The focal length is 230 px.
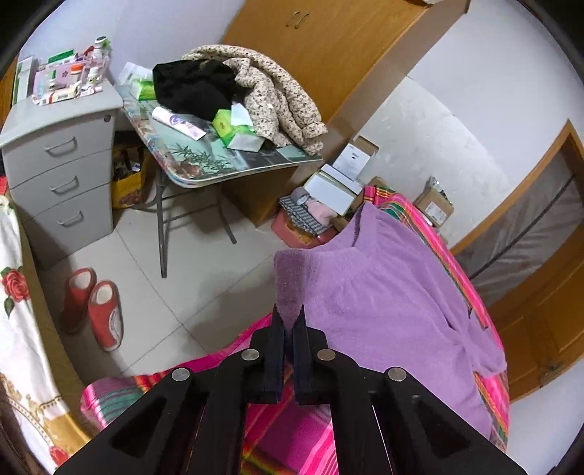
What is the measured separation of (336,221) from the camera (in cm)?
118.9

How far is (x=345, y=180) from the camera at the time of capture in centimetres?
122.9

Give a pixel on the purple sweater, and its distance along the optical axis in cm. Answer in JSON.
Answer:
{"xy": [383, 300], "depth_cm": 21.2}

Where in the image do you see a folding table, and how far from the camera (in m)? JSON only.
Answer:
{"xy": [226, 172], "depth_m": 0.434}

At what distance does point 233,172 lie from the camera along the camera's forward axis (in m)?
0.447

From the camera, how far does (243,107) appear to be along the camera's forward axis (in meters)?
0.508

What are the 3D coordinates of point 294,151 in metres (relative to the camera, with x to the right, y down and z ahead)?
(0.011, -0.322, 0.680)

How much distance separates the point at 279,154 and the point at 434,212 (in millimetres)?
973

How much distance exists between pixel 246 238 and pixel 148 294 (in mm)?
583

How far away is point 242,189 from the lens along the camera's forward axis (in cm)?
115.9

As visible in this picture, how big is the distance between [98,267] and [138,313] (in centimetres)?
25.4

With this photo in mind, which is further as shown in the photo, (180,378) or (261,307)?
(261,307)

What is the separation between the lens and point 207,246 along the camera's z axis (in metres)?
1.002

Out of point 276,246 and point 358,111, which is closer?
point 358,111

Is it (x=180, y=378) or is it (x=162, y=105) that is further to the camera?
(x=162, y=105)

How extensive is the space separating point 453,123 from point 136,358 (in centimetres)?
187.2

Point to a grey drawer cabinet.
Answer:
(62,175)

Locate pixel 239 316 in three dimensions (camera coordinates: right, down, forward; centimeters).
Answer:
(-21.3, 26.9, 89.7)

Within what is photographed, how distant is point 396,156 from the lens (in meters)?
1.179

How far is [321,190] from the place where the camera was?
4.029ft
